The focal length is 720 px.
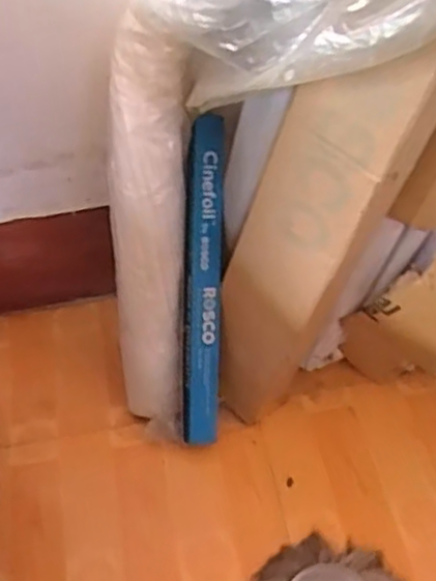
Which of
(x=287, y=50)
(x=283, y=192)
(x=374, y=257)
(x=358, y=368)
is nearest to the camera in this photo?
(x=287, y=50)

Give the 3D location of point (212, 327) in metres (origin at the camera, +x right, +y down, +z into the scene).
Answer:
(-0.010, 0.070, 1.358)

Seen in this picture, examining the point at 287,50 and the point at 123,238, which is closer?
the point at 287,50

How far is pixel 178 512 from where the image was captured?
4.476 feet

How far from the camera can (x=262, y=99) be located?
114.4 cm

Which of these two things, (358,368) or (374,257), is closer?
(374,257)

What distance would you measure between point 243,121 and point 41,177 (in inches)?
16.74

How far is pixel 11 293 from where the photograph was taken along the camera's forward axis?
161.0cm

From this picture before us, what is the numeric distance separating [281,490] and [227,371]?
0.246 m

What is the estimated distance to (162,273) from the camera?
4.353 ft

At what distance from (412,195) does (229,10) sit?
1.344ft

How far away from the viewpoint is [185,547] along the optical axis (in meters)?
1.320

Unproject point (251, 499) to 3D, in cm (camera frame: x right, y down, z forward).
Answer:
(6.2, 39.2, 136.0)

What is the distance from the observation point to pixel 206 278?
1.340 metres

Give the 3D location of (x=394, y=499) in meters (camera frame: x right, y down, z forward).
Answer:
(0.320, 0.380, 1.323)

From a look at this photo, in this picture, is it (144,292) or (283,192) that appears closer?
(283,192)

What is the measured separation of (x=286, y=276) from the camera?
3.991 feet

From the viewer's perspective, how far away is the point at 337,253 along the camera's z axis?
44.69 inches

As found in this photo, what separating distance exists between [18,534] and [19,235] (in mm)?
586

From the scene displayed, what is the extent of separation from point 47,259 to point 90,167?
265 mm

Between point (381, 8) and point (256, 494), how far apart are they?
89.1cm

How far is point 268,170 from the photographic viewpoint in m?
1.173

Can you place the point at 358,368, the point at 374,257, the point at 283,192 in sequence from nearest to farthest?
1. the point at 283,192
2. the point at 374,257
3. the point at 358,368
